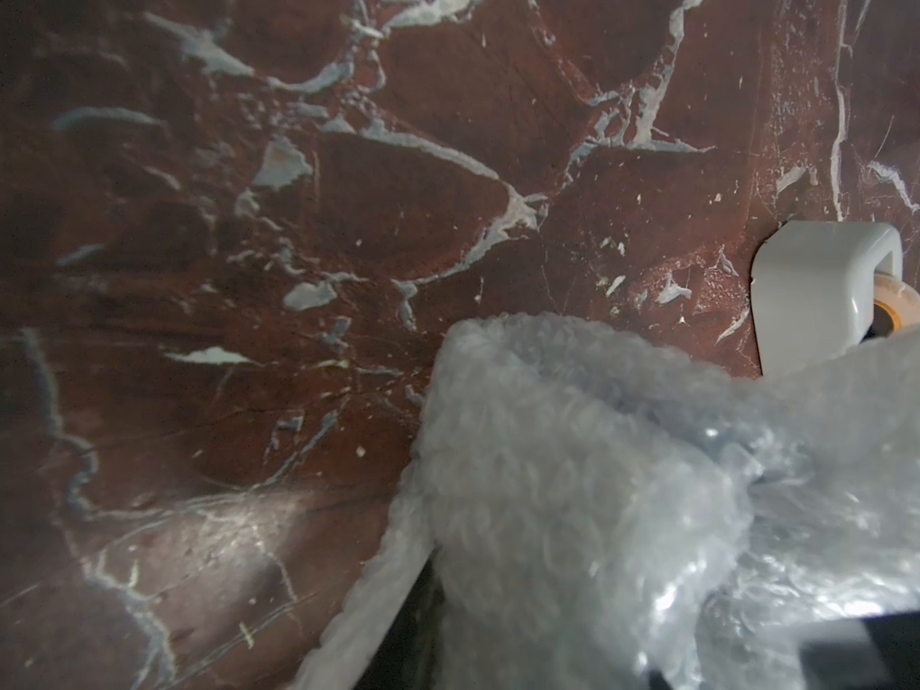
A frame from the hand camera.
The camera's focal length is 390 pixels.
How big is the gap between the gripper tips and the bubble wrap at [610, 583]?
39 millimetres
